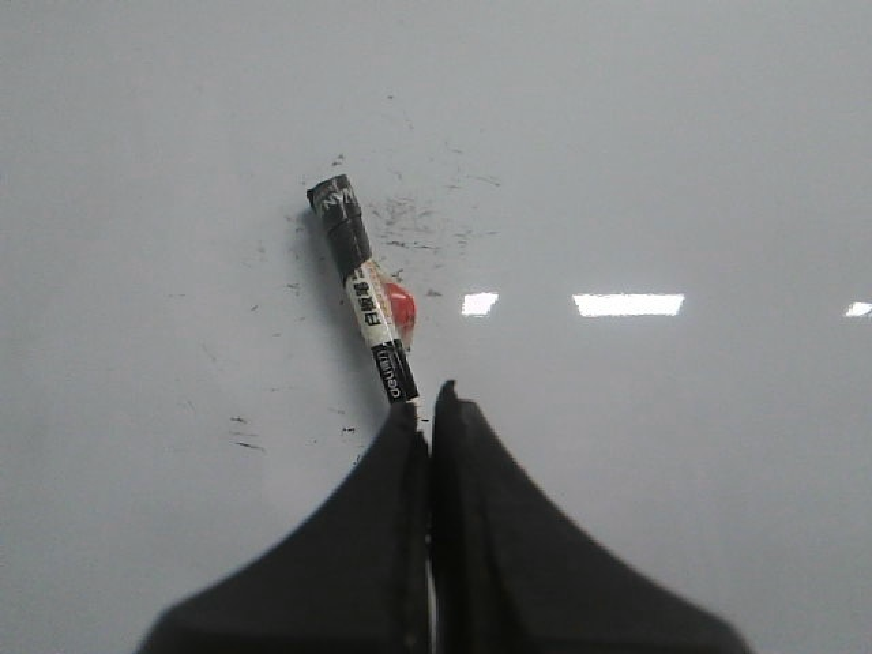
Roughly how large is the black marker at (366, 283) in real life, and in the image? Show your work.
True size ≈ 10.8 cm
Edges: (326, 182), (412, 399)
Apparent size = √((412 - 326)² + (399 - 182)²) = 233 px
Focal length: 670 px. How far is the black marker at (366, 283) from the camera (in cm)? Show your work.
Depth = focal length · true size / apparent size = 670 · 10.8 / 233 = 31.1 cm
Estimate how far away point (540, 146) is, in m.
0.343
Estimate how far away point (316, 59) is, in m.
0.343
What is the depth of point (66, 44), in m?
0.341
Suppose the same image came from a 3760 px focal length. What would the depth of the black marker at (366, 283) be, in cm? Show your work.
Depth = focal length · true size / apparent size = 3760 · 10.8 / 233 = 174.3 cm
